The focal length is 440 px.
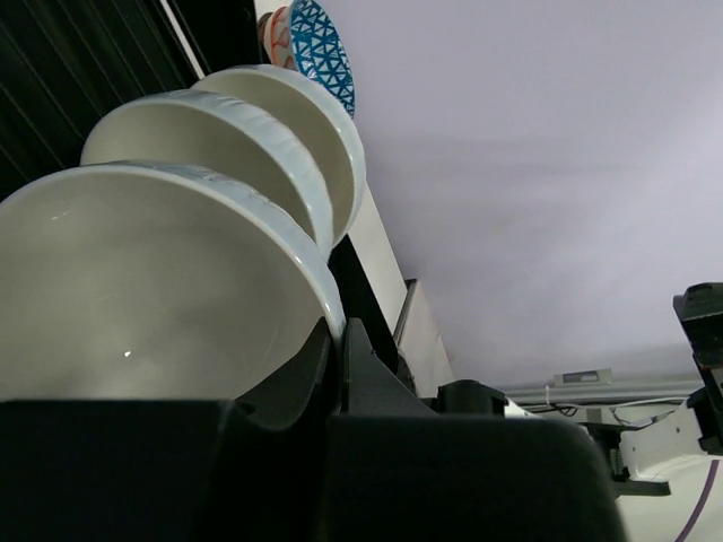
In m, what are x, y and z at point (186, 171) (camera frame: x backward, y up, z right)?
(-0.120, 0.028, -0.047)

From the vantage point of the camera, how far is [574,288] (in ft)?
2.475

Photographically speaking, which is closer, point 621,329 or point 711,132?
point 711,132

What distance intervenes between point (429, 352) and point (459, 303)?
0.109m

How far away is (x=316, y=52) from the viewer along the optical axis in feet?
1.445

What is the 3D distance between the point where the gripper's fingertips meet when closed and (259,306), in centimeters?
3.5

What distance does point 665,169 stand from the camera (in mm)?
617

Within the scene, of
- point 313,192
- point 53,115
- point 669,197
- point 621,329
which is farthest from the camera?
point 621,329

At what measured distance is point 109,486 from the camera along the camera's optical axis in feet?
0.099

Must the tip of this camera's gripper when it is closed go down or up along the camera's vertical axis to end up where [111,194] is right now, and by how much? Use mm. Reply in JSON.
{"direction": "up", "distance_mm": 40}

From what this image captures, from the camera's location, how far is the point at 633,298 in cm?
73.8

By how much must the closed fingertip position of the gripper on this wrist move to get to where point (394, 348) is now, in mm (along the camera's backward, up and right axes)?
(-246, -49, 37)

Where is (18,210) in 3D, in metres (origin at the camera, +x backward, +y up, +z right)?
(-0.117, 0.017, -0.091)

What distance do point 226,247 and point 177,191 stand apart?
0.094 feet

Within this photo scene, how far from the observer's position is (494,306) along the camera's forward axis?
2.671 ft

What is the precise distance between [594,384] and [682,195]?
38.9 centimetres

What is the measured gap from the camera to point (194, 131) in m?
0.170

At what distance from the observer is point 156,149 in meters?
0.179

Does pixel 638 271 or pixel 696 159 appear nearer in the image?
pixel 696 159

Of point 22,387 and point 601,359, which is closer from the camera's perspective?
point 22,387

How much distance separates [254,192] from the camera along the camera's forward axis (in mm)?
132

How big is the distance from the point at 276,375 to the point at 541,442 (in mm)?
70

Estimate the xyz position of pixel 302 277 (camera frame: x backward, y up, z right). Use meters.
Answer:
(-0.130, -0.001, -0.017)

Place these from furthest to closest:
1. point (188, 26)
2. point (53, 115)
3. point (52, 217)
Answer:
1. point (188, 26)
2. point (53, 115)
3. point (52, 217)

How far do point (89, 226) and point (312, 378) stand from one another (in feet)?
0.299

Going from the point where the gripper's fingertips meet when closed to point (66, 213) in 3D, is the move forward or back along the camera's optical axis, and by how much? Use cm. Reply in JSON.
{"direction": "back", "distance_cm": 2.4}

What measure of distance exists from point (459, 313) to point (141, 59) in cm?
69.5
